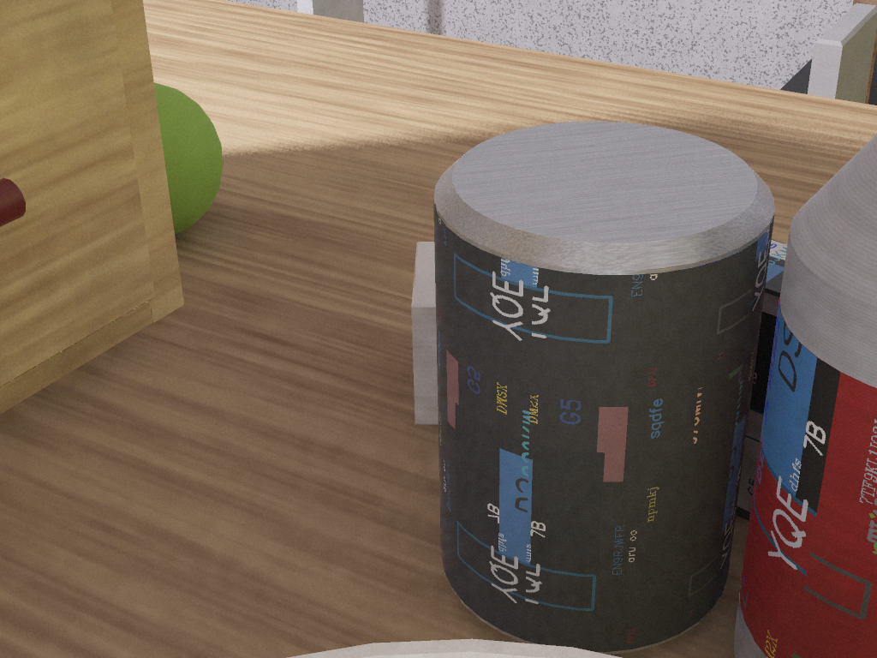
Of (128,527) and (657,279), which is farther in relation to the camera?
(128,527)

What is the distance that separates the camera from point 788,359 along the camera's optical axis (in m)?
0.250

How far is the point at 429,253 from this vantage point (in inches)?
15.51

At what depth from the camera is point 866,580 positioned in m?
0.249

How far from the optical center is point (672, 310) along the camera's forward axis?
0.824ft

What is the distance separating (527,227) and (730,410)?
0.064 m

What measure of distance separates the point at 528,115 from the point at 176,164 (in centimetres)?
20.7

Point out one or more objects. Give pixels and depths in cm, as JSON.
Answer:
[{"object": "can", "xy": [595, 377], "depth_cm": 25.7}]

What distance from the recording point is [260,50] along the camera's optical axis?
70.9cm

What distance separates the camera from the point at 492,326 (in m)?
0.262

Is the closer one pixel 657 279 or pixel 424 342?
pixel 657 279

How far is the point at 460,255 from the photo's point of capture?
26.3cm

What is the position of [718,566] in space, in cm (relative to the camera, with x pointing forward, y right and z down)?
(30.1, 6.7, 5.7)

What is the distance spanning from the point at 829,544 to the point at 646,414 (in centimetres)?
4.4

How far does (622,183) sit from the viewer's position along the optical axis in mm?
271

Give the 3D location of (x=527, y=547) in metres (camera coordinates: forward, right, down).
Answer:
(0.285, 0.020, 0.050)

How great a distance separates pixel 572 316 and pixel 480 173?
1.75 inches

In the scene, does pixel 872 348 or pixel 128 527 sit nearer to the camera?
pixel 872 348
